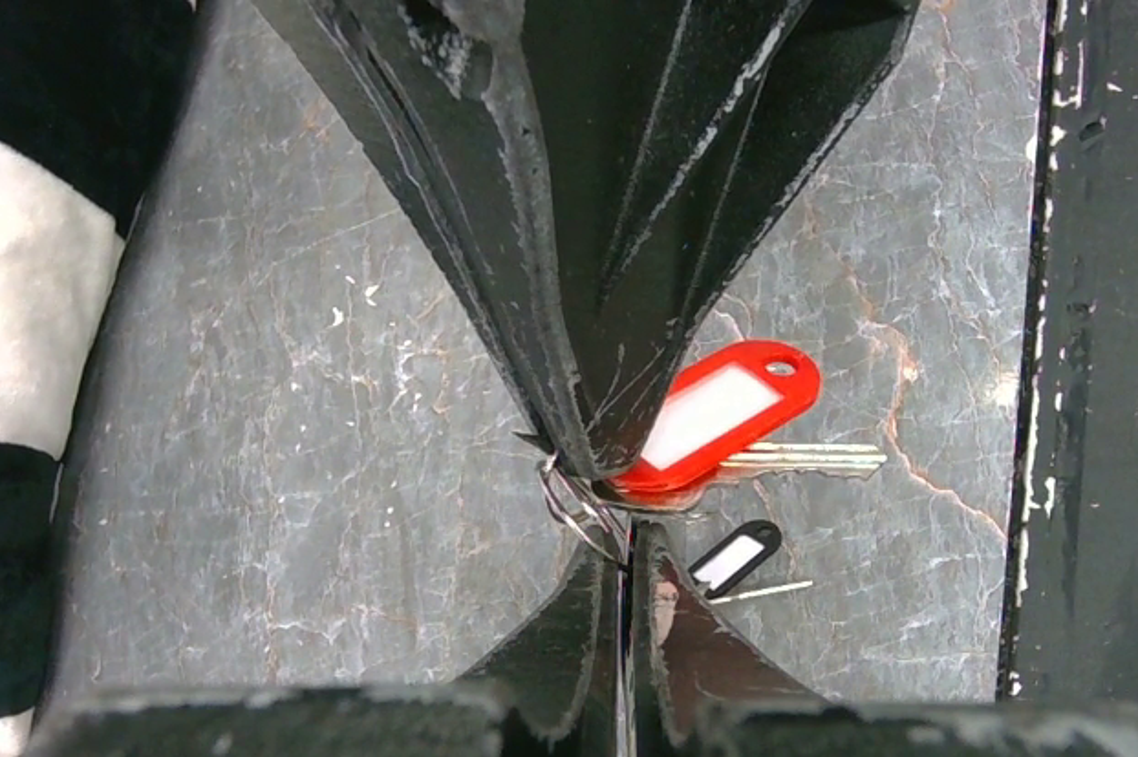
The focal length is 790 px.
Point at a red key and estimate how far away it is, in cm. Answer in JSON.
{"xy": [741, 392], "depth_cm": 13.7}
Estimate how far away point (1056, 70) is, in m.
0.34
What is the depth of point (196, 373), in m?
0.47
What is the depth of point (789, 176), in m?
0.11
